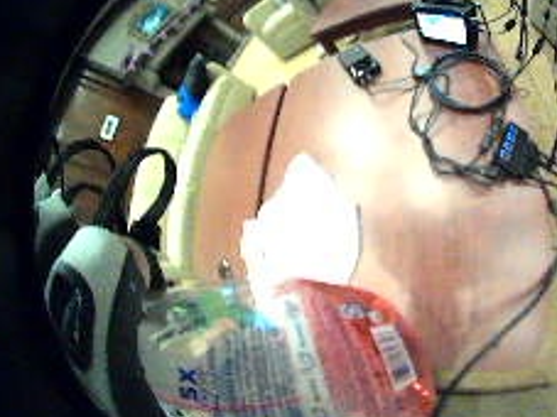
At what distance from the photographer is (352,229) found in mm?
297

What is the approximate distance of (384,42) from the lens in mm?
303

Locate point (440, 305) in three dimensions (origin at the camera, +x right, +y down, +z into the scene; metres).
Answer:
(0.221, 0.149, 0.180)

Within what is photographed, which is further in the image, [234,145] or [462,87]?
[234,145]

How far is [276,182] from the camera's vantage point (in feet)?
1.552

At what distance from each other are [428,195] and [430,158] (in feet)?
0.189

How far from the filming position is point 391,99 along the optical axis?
0.911ft

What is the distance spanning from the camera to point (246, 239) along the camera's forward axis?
511 mm

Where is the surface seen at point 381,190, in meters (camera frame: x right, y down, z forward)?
(0.167, -0.030, 0.273)

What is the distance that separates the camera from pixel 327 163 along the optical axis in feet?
1.183

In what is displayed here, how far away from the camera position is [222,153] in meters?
0.760

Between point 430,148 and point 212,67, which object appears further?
point 212,67

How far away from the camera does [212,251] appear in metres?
0.674

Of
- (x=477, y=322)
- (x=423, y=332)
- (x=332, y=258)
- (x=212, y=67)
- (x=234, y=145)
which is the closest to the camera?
(x=477, y=322)

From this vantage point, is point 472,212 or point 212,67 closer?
point 472,212

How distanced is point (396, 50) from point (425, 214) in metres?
0.392

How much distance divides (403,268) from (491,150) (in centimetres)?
23.3

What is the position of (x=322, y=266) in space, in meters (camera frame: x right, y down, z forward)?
(0.078, 0.109, 0.333)

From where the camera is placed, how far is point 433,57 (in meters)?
0.213

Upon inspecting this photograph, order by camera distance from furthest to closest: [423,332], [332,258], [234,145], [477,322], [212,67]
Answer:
[212,67] → [234,145] → [332,258] → [423,332] → [477,322]

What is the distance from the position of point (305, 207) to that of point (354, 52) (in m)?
0.385

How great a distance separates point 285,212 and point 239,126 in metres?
0.460

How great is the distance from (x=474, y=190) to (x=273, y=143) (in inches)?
18.96
